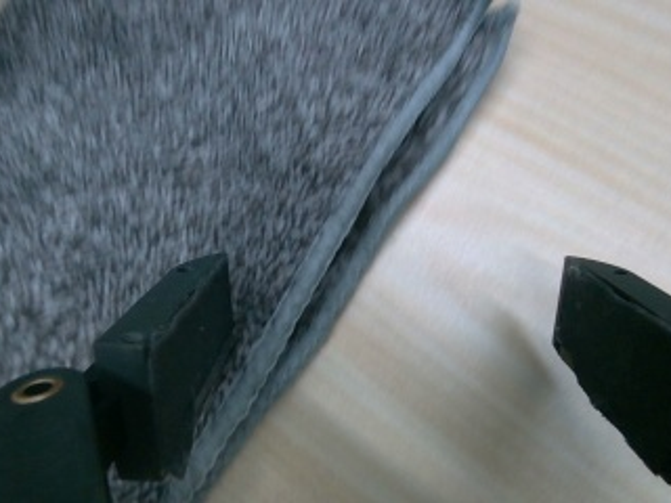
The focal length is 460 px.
Could you check which is nearer to the camera, pixel [332, 124] or pixel [189, 315]?
pixel [189, 315]
Could you check which is nearer to the camera, pixel [227, 223] or pixel [563, 97]?
pixel [227, 223]
Could you check which is nearer to the camera, pixel [191, 336] or the towel at [120, 158]?
pixel [191, 336]
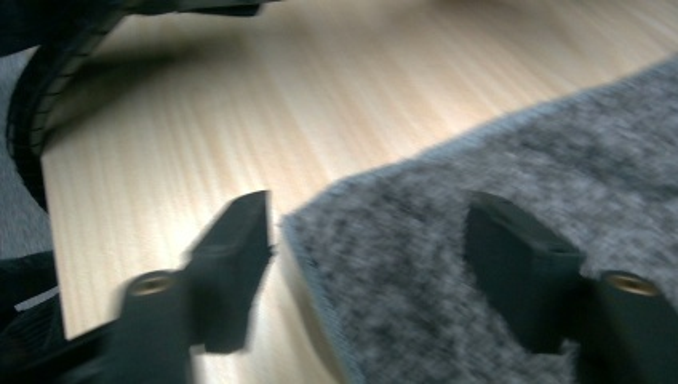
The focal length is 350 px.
Could you check which is nearer to the camera, pixel [434, 52] or the towel at [520, 160]?
the towel at [520, 160]
Could you check which is nearer to the camera, pixel [534, 300] or pixel [88, 183]?
pixel [534, 300]
Could you check which is nearer to the camera, pixel [365, 268] or pixel [560, 298]?
pixel [560, 298]
